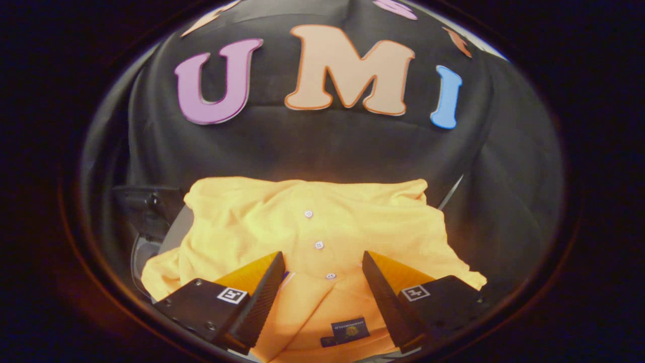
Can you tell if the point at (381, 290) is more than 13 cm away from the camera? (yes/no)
No
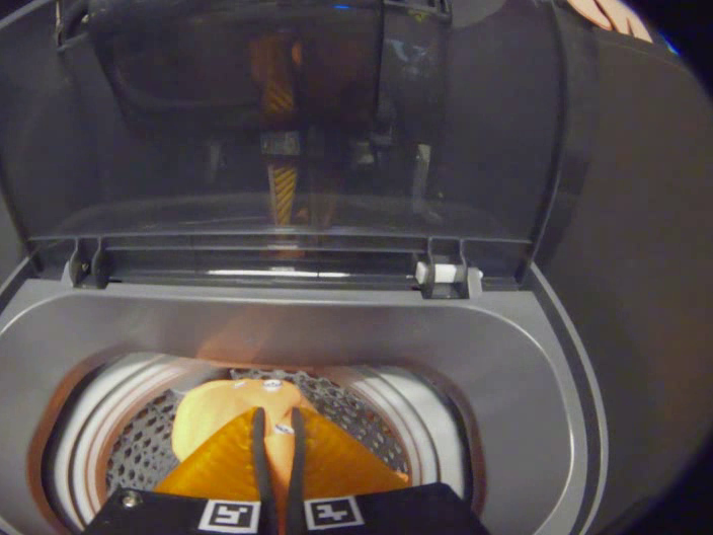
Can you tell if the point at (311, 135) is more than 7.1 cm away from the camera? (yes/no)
Yes
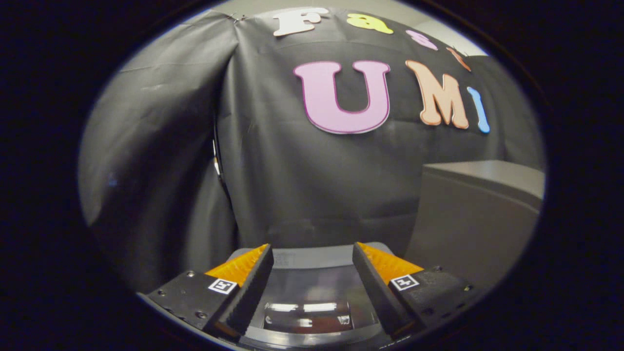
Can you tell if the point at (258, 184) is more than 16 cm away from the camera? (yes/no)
Yes
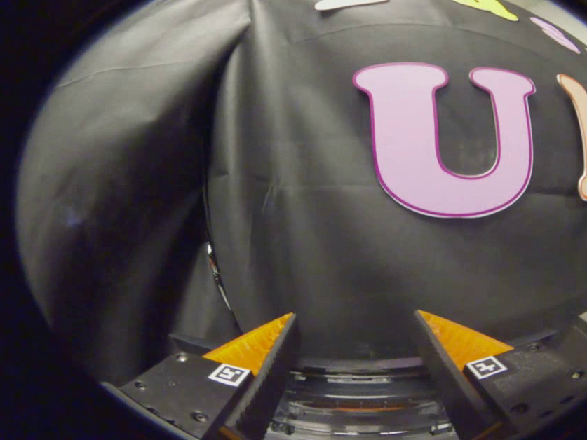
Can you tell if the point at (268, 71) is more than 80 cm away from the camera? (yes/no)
No
